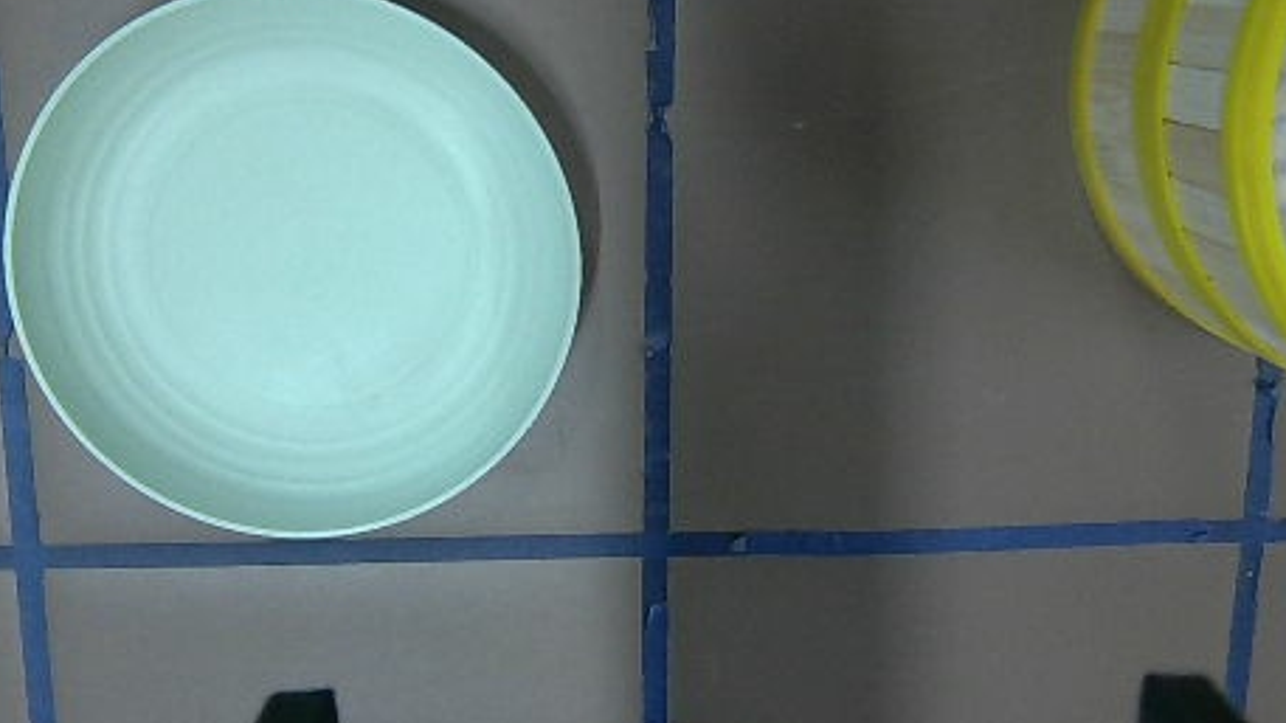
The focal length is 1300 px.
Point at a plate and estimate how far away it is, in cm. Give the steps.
Location: (294, 226)
Opposite edges: (10, 212), (576, 306)
Span in pixels = sqrt((576 - 10)^2 + (306 - 212)^2) = 574 px
True span ≈ 20.0 cm
Distance = focal length * true span / span in pixels = 1300 * 20.0 / 574 = 45.3 cm
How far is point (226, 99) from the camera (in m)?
0.468
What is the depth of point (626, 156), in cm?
48.6
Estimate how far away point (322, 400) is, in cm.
49.3
